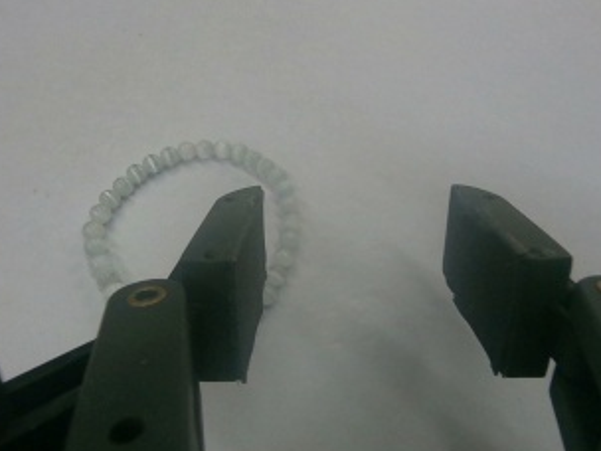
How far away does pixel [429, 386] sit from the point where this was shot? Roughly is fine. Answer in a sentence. It's 0.10 m away.
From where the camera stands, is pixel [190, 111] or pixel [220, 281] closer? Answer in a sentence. Pixel [220, 281] is closest.
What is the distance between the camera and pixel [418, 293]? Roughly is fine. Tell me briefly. 0.11 m.
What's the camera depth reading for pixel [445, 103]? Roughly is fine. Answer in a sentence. The depth is 0.15 m.
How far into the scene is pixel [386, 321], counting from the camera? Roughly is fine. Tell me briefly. Approximately 0.11 m.
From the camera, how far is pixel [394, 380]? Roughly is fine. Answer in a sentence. It's 0.10 m away.
